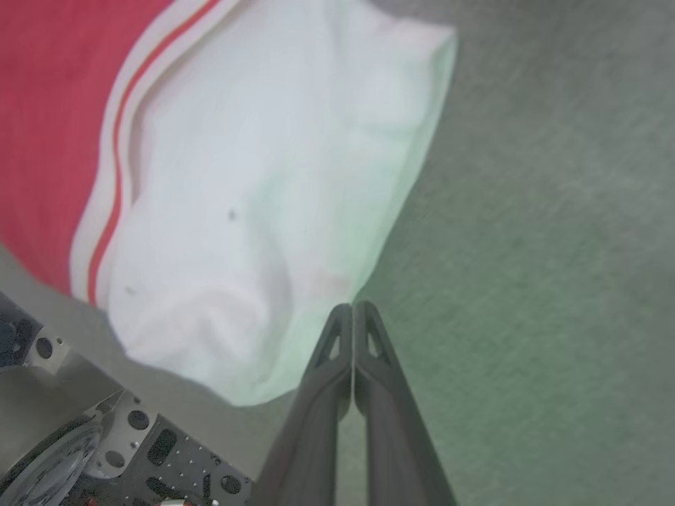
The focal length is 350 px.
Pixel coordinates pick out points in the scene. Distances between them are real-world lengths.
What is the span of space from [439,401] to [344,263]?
7.4 cm

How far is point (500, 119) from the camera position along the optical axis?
0.378 feet

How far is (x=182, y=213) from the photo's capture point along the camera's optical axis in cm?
11.4

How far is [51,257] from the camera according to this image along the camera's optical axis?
14.0 centimetres

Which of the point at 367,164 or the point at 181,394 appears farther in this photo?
the point at 181,394

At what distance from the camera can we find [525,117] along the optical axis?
11.4 cm

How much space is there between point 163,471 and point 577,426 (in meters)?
0.43

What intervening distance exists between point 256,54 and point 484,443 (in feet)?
0.55

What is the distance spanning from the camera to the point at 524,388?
0.445 feet

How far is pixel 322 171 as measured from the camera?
107 millimetres

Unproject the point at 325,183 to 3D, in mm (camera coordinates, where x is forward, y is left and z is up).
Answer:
(108, 4, 21)

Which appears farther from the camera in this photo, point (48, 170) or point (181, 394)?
point (181, 394)

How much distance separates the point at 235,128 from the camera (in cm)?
10.7

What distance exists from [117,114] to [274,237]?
7.0 cm

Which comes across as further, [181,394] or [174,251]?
[181,394]

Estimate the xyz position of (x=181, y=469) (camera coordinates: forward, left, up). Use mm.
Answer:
(395, 178, -247)

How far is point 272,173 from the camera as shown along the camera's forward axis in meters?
0.11

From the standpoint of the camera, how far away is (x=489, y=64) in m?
0.11

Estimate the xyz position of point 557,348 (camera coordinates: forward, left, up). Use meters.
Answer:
(0.130, -0.083, -0.036)

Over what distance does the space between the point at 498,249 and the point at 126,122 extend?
0.14 m
